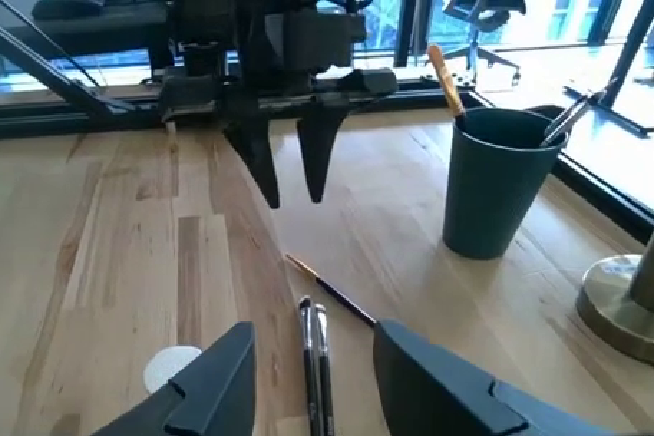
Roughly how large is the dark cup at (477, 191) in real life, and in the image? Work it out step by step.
Actual size ≈ 12.1 cm
Edge pixels: (447, 246), (523, 112)
Size in the image = √((523 - 447)² + (246 - 112)²) = 154 px
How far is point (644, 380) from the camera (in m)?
0.296
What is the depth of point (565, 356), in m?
0.313
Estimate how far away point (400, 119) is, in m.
0.633
